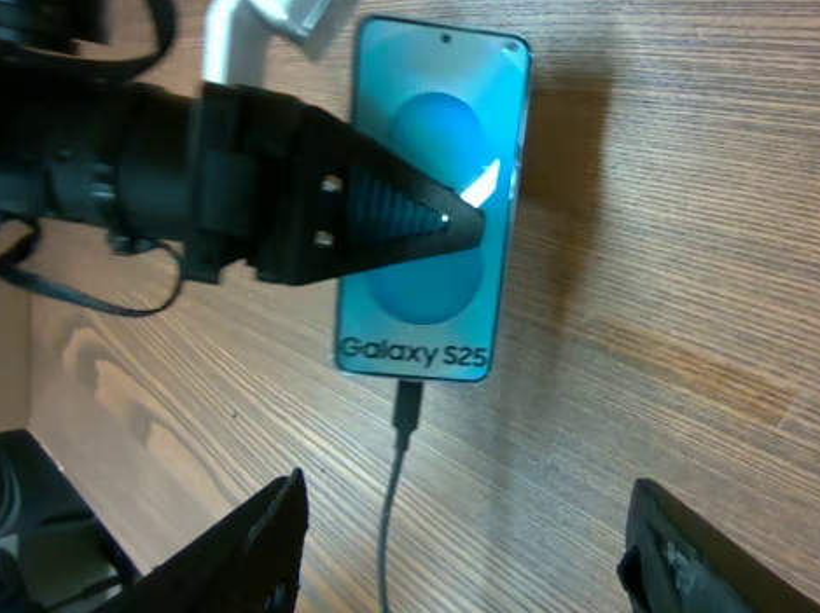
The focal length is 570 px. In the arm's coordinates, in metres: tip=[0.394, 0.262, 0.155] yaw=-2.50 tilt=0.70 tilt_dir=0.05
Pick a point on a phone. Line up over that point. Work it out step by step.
Phone: at (443, 77)
Where the gripper would land: (700, 363)
Offset right in the image ≈ -0.076 m
Offset up in the image ≈ 0.108 m
Image right, in the arm's axes = (cos(yaw), sin(yaw)) = (cos(-2.50), sin(-2.50)) = (-0.801, -0.598)
Image up, in the arm's axes = (-sin(yaw), cos(yaw)) = (0.598, -0.801)
Move = offset right × image right + offset up × image up = -0.076 × (-0.801, -0.598) + 0.108 × (0.598, -0.801) = (0.125, -0.041) m
Goal = tip + move = (0.394, 0.262) + (0.125, -0.041) = (0.519, 0.221) m
Length of the move = √(0.125² + (-0.041)²) = 0.132 m
Already lined up (within 0.02 m)? 0.132 ≥ 0.02, so no
